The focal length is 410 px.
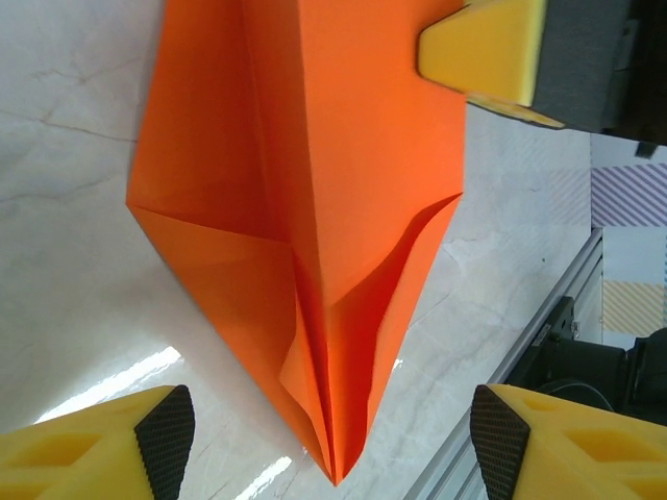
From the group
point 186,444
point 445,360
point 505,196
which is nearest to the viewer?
point 186,444

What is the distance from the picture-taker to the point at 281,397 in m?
0.135

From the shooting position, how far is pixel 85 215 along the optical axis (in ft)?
0.338

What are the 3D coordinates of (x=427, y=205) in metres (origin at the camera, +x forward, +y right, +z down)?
(0.154, 0.038, -0.017)

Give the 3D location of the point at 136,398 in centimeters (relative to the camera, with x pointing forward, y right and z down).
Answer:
(8.1, -3.8, 2.9)

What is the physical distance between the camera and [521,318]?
1.175 ft

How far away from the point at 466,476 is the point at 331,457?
0.645ft

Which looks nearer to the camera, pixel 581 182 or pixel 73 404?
pixel 73 404

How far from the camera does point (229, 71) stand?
0.122 metres

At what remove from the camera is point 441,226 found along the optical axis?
164mm

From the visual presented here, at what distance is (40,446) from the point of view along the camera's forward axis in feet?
0.217

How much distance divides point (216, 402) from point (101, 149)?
85 mm

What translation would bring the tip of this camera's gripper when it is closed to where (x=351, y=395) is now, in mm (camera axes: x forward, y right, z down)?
(45, 7, 13)

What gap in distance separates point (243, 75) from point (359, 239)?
0.201 ft

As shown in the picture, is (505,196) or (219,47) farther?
(505,196)

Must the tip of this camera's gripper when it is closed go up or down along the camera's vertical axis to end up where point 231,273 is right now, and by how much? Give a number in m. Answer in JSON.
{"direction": "up", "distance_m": 0.029}

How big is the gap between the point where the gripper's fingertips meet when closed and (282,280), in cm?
4.1

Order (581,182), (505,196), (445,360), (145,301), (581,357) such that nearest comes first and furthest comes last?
(145,301), (445,360), (505,196), (581,357), (581,182)

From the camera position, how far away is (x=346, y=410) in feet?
0.455

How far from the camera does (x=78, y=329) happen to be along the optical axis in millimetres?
103

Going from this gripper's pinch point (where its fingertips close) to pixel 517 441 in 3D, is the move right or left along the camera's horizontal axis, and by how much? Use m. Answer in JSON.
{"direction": "right", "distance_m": 0.033}

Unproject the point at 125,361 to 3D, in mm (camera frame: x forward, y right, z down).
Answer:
(112, -56, 31)

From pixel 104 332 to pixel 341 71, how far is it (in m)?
0.095

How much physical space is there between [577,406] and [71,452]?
9.2cm

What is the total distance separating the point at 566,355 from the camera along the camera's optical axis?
36.7cm

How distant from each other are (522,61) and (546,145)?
0.972ft

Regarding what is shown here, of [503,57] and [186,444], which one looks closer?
[186,444]
